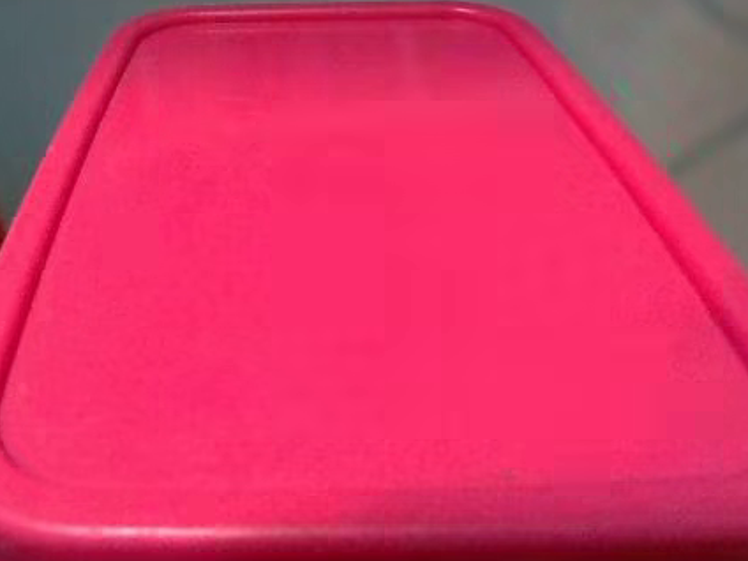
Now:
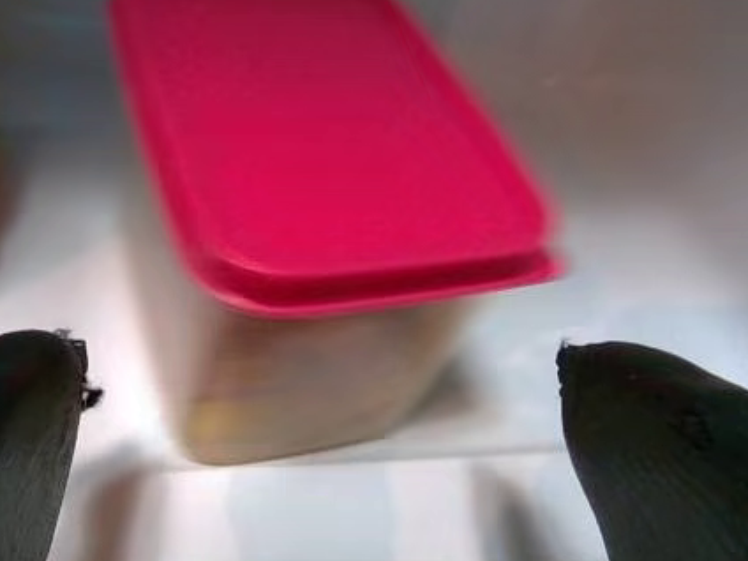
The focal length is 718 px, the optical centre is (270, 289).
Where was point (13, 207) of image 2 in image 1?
hidden
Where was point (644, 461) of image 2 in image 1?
on the gripper
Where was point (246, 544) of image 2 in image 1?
out of view
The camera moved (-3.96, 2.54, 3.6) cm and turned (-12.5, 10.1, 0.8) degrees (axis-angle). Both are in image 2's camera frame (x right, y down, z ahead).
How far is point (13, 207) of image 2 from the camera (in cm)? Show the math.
Same point in image 1: hidden, so can't triangulate
Estimated depth ≈ 18.4 cm
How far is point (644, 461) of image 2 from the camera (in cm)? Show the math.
Same point in image 1: it moves with the camera, so can't triangulate
Estimated depth ≈ 7.9 cm
